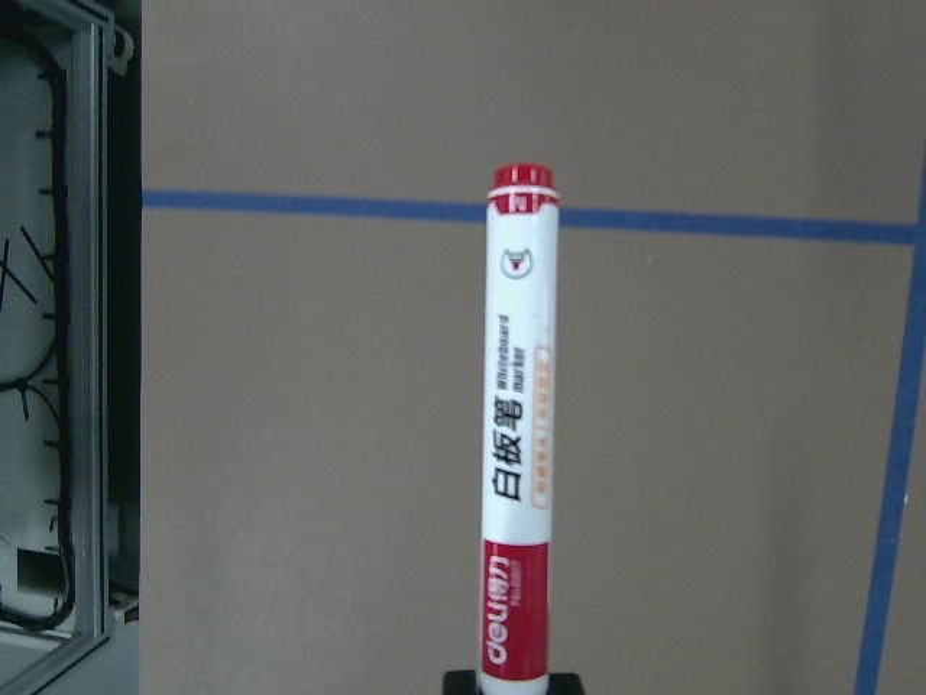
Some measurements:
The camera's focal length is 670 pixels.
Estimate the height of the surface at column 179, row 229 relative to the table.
Its height is 0mm.

